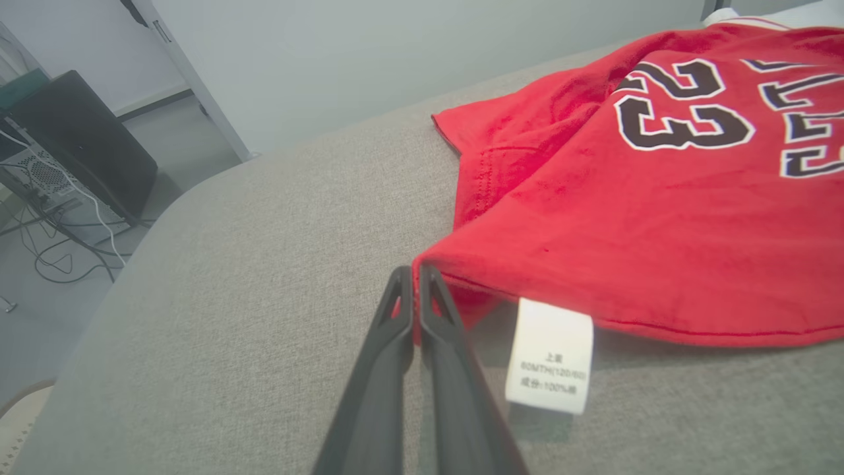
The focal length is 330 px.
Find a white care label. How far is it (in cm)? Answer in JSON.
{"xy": [552, 342], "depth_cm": 10.0}
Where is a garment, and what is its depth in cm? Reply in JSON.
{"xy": [649, 208], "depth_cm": 15.6}
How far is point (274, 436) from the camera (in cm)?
14.5
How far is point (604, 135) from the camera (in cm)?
18.4
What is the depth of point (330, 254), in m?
0.215
